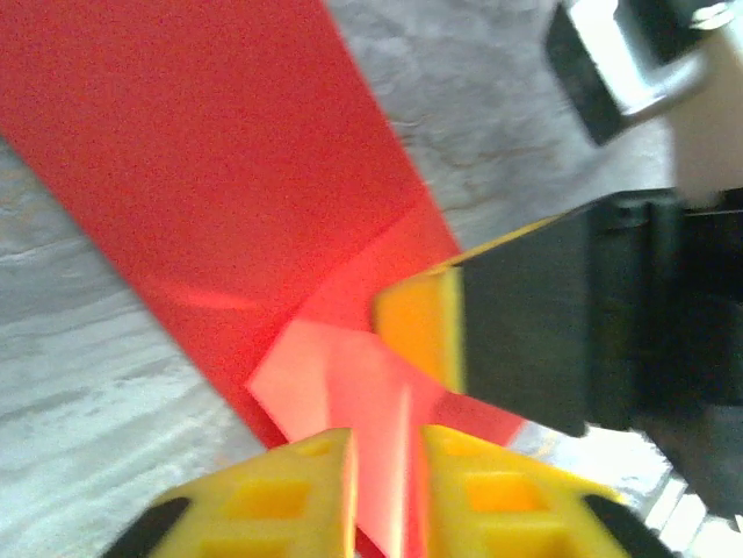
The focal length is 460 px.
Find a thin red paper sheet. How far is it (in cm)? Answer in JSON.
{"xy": [213, 138], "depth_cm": 12.8}
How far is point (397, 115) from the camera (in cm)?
16.0
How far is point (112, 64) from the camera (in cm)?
11.5
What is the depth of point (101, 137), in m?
0.113
